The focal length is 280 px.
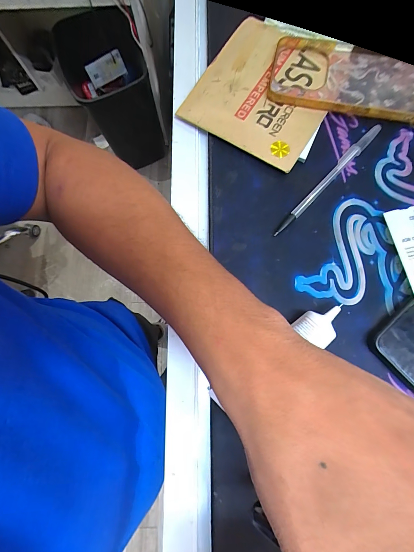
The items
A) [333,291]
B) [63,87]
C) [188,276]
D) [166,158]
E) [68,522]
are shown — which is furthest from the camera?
[166,158]

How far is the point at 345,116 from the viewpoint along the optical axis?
0.30 metres

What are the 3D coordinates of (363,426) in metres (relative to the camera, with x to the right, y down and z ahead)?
(0.064, 0.061, 0.115)

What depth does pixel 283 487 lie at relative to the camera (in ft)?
0.37

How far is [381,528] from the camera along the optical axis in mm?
98

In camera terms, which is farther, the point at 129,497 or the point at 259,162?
the point at 259,162

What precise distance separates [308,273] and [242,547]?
231mm

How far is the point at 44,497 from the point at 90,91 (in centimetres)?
126.1

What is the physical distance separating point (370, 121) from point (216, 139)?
16.2 centimetres

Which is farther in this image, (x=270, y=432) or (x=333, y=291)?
(x=333, y=291)

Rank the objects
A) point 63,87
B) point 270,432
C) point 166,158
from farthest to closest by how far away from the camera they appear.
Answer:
point 166,158, point 63,87, point 270,432

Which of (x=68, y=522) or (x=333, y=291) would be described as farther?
(x=333, y=291)

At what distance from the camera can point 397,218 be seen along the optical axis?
267mm

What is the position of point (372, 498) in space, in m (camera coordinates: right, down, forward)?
(0.059, 0.080, 0.101)

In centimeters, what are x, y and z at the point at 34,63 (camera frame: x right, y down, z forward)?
(-66.7, -81.8, 108.7)

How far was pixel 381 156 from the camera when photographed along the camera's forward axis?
0.29 m

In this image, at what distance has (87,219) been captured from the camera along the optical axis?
7.88 inches

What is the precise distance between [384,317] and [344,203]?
11.6 centimetres

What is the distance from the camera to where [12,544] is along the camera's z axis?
145mm

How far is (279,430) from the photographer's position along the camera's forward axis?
119 millimetres

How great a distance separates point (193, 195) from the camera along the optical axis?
1.384 ft

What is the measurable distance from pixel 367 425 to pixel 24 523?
0.18 meters

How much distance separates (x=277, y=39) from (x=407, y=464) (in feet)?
1.33
